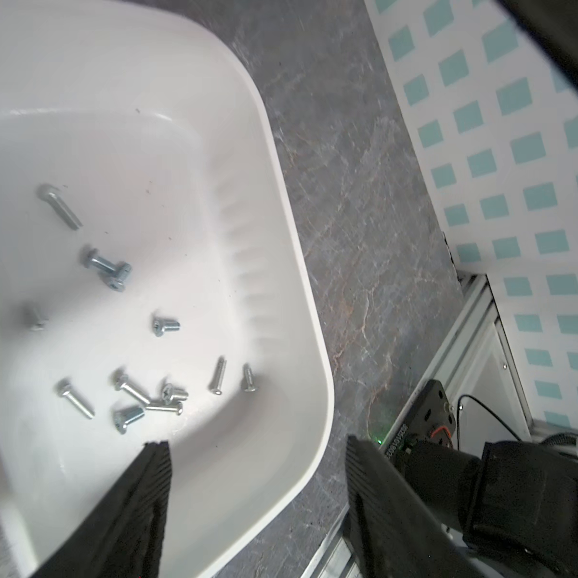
Q: Determine the axial distance between the fingertips and the screws located at 131,390. Tell me briefly.
A: 7.8 centimetres from the fingertips.
Q: how far sideways is the screws located at 131,390 from the tool tip
Tell me briefly.
A: Just about 7.1 centimetres left.
